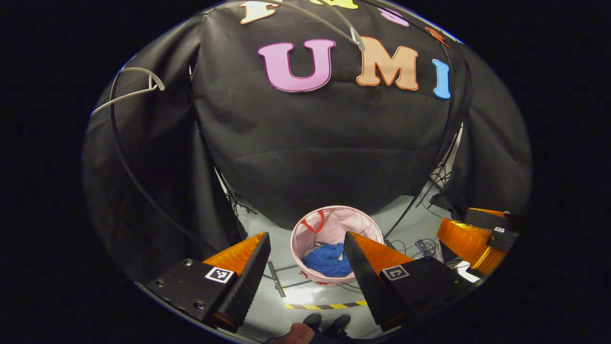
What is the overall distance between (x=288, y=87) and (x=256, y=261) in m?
0.62

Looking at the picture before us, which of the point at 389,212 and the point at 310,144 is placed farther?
the point at 389,212

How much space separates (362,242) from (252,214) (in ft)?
3.94

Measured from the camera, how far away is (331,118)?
1.968 ft

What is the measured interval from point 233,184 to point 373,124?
791mm

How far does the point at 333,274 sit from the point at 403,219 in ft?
2.67

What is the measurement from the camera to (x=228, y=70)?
419 millimetres

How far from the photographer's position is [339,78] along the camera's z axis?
48.3 centimetres

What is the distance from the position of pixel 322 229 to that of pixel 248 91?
0.81 m

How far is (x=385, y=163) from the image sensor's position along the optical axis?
715 millimetres

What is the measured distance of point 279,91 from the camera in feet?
1.70

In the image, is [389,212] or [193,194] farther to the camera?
[389,212]

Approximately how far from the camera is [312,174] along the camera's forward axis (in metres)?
0.76

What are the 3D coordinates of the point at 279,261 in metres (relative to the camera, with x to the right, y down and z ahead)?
(-0.167, 0.635, 0.847)

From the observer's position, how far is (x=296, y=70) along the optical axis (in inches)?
18.32

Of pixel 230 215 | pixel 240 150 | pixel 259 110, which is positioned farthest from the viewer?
pixel 230 215

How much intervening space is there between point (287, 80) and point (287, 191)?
615mm

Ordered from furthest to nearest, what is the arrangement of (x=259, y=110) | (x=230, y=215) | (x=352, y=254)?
(x=230, y=215), (x=259, y=110), (x=352, y=254)

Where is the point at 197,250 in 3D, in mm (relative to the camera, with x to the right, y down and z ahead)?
(-547, 428, 539)

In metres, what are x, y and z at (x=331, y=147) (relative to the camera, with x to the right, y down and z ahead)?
(0.118, -0.145, 0.675)

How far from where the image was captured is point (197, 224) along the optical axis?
57.9cm

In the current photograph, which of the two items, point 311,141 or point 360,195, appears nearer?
point 311,141

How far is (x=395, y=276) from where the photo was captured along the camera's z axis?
0.06 metres
